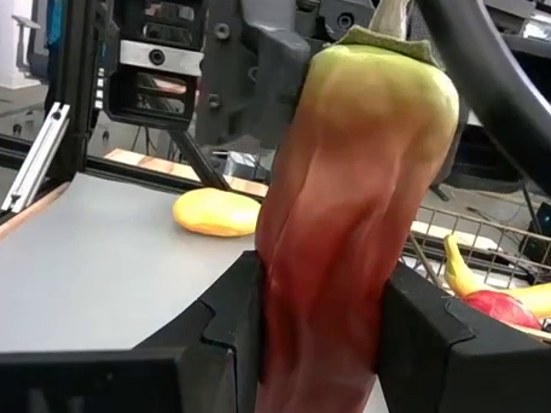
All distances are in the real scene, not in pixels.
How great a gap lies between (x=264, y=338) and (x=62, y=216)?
0.44 metres

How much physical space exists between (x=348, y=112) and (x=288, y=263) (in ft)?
0.11

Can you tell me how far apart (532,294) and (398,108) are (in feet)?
1.39

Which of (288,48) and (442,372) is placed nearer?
(442,372)

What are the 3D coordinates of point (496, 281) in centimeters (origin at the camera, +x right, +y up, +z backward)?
(33.7, -11.5, -59.2)

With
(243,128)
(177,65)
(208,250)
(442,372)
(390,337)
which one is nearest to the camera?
(442,372)

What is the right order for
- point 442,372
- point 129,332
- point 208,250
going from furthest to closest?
1. point 208,250
2. point 129,332
3. point 442,372

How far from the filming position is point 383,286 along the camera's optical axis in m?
0.09

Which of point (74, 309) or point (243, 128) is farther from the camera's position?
point (74, 309)

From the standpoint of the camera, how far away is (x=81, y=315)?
12.86 inches

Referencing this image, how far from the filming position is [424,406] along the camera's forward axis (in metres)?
0.07

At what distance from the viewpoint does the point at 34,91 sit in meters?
3.35

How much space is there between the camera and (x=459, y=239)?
677 millimetres

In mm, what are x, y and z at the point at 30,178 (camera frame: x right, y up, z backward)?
(-288, 33, -466)

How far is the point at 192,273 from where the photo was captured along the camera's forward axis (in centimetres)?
41.9

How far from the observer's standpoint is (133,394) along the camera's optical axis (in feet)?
0.12

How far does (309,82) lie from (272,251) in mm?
37

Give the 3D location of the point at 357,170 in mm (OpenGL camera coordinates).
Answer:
(16, 7, -78)

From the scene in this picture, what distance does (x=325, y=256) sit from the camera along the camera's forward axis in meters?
0.08

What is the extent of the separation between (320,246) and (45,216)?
453 mm

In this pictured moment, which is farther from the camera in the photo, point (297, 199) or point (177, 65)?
point (177, 65)

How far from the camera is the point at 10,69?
311.3 centimetres

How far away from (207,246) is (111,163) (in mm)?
222
